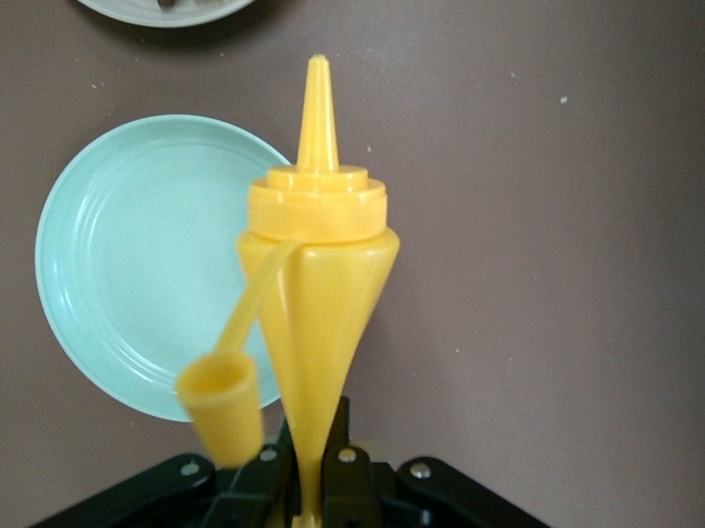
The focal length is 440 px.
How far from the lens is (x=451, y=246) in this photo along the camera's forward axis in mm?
295

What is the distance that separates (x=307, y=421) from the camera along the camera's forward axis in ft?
0.40

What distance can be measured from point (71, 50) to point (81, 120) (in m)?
0.04

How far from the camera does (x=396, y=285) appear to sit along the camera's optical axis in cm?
30.1

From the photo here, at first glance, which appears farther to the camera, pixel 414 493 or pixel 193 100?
pixel 193 100

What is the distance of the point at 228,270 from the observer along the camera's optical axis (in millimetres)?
299

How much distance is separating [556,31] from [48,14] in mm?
327

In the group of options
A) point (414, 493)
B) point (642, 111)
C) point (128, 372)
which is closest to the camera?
point (414, 493)

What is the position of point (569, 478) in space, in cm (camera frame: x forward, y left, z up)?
(31.5, -15.5, -15.3)

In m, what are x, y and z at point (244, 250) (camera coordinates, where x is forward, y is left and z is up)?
(0.120, 0.029, 0.004)

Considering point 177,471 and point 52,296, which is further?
point 52,296

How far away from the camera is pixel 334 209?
0.11 m

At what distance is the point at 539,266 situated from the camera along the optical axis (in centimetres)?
29.4

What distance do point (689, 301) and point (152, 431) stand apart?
387 mm

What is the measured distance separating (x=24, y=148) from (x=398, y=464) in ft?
1.13

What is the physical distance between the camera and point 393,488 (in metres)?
0.11

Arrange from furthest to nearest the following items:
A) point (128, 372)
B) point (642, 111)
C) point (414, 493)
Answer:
point (128, 372) → point (642, 111) → point (414, 493)

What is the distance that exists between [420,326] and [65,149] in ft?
0.89

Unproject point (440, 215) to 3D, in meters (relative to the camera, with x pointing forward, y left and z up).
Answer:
(0.293, -0.058, 0.032)

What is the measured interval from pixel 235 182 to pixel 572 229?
22.2 cm

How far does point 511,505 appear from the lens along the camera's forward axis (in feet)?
0.32

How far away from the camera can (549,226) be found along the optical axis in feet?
0.95
